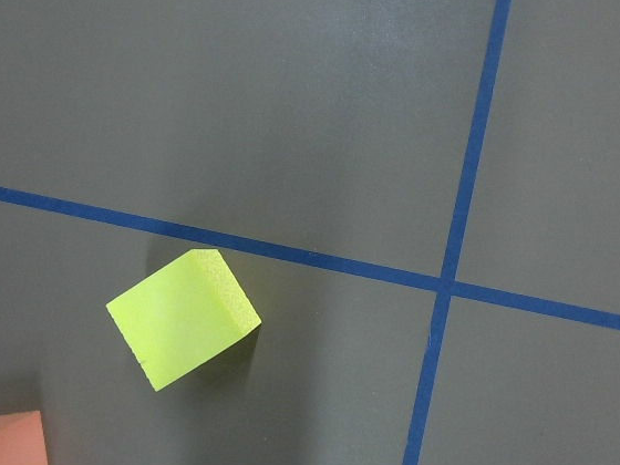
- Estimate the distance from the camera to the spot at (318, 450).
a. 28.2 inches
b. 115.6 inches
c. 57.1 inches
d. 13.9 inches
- d. 13.9 inches
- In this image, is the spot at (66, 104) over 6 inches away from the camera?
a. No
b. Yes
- b. Yes
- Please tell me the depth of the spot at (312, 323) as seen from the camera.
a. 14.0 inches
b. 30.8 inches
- a. 14.0 inches
